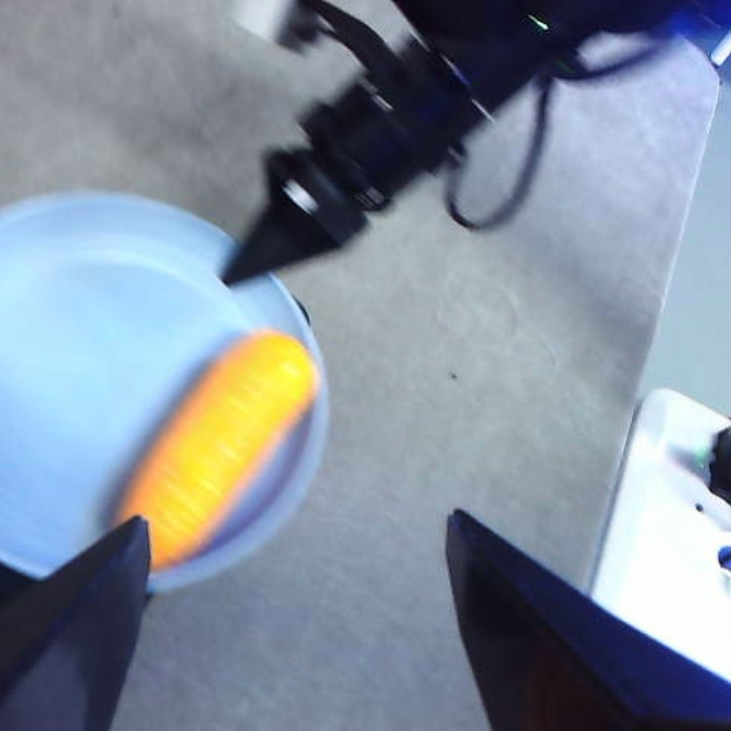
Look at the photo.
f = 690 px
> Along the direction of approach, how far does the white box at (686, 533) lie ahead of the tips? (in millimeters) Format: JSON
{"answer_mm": 288}
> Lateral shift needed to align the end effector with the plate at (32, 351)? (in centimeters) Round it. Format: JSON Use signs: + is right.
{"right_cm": -15}
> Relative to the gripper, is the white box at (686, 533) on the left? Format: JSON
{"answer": false}
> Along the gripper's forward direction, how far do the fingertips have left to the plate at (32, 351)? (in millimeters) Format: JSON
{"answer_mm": 250}
